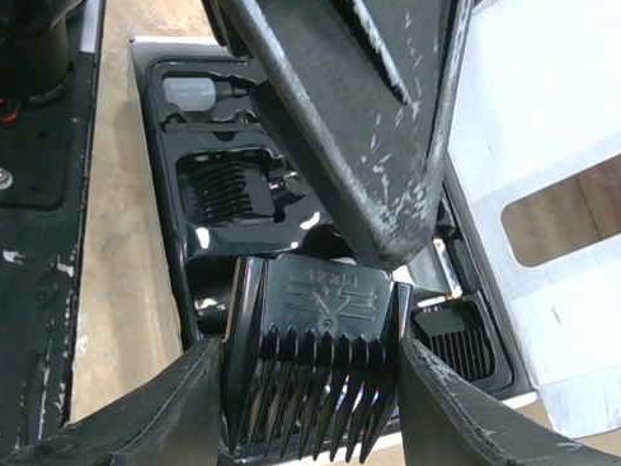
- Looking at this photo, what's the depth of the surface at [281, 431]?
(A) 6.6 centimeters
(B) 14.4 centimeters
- B
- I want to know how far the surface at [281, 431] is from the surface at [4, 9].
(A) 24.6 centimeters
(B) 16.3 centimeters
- A
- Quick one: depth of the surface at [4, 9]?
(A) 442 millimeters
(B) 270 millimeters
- B
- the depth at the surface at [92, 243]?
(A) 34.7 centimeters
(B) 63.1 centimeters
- A
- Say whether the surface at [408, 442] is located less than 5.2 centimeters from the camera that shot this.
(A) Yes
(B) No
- B
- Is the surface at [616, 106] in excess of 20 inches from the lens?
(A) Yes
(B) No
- B
